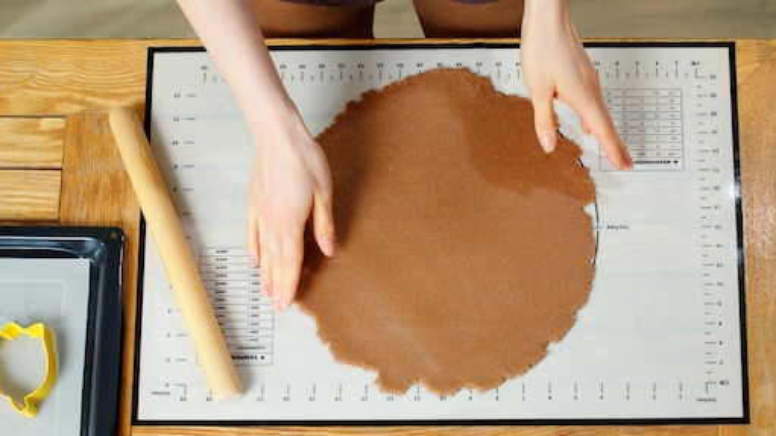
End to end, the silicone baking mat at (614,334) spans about 0.59 m.
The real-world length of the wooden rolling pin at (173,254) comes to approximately 0.30 m.
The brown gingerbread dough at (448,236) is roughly 0.32 m across.
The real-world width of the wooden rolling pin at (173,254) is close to 0.03 m.
